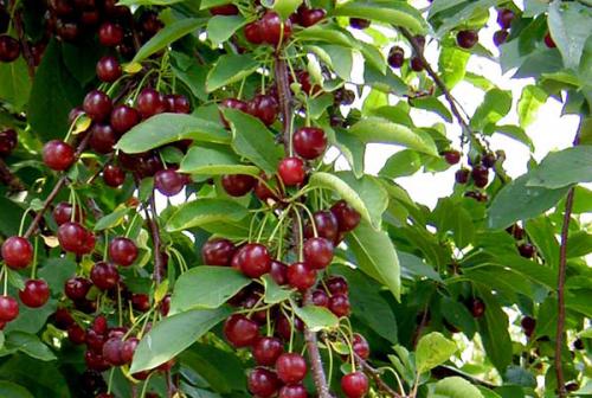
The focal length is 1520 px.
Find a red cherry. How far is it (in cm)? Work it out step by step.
Pixel: (240, 331)
Opposite edges: (225, 322), (257, 339)
Apparent size = sqrt((257 - 225)**2 + (339 - 322)**2) = 36 px
Real size ~ 1.8 cm
Distance = focal length * real size / apparent size = 1520 * 1.8 / 36 = 76.0 cm
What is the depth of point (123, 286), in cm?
93.2
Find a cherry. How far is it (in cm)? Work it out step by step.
Pixel: (253, 260)
Opposite edges: (240, 248), (268, 271)
Apparent size = sqrt((268 - 240)**2 + (271 - 248)**2) = 36 px
Real size ~ 1.8 cm
Distance = focal length * real size / apparent size = 1520 * 1.8 / 36 = 76.0 cm
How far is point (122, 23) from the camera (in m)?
0.995
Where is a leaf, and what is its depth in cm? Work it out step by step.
Pixel: (171, 133)
Opposite edges: (121, 137), (227, 132)
Apparent size = sqrt((227 - 121)**2 + (137 - 132)**2) = 106 px
Real size ~ 5.7 cm
Distance = focal length * real size / apparent size = 1520 * 5.7 / 106 = 81.7 cm
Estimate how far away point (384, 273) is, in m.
0.813
